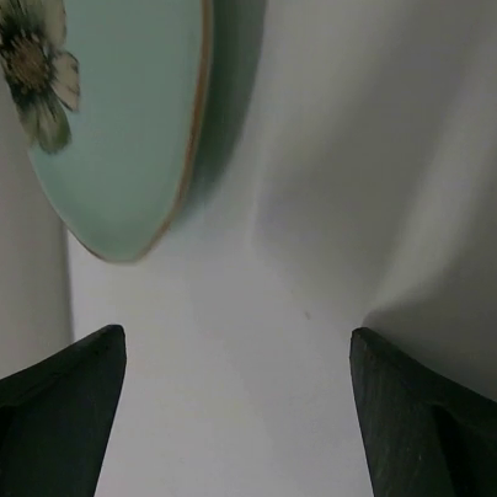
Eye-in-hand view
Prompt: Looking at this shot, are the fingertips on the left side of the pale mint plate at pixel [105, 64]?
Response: No.

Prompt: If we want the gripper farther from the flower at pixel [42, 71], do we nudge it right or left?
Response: right

